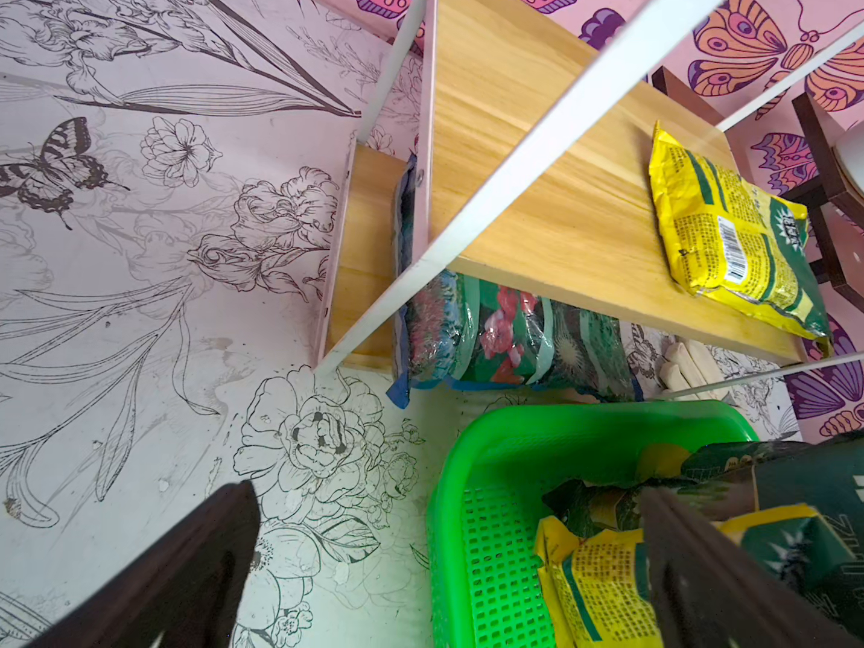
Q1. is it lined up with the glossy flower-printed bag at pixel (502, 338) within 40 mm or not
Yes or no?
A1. No.

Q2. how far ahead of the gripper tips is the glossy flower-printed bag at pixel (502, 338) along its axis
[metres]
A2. About 0.180 m.

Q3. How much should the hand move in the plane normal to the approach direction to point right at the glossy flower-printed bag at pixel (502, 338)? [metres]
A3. 0.039 m right, then 0.079 m down.

